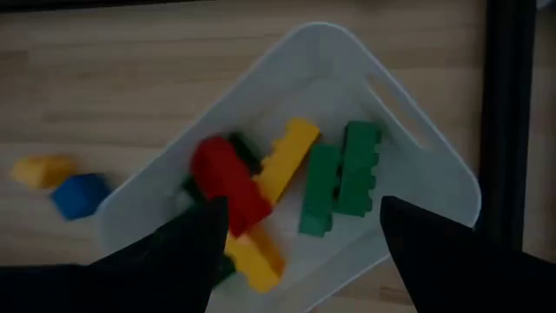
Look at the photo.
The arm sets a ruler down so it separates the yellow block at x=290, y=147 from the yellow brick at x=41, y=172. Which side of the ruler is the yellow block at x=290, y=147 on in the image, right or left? right
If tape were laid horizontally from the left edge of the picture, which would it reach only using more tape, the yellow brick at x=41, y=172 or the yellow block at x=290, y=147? the yellow block
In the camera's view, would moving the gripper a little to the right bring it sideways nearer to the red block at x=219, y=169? no
